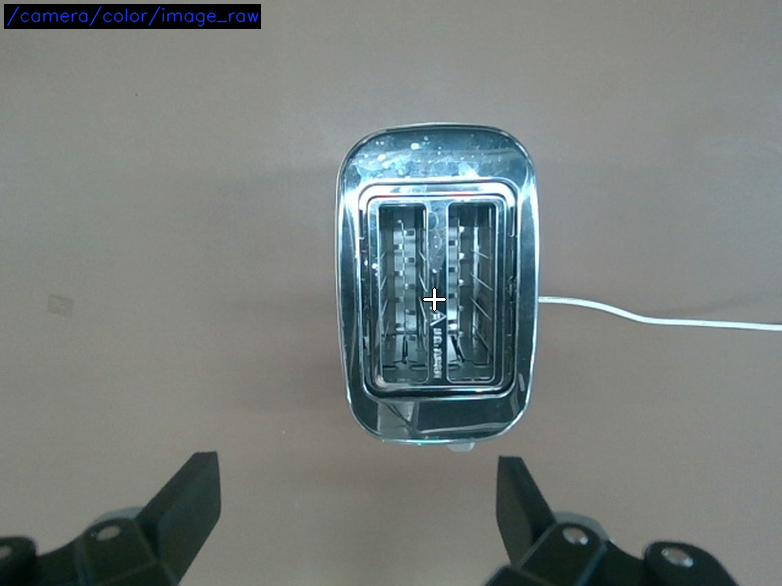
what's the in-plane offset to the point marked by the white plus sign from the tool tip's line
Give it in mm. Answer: right 44 mm / up 33 mm
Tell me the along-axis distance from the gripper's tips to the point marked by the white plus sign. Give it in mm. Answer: around 205 mm
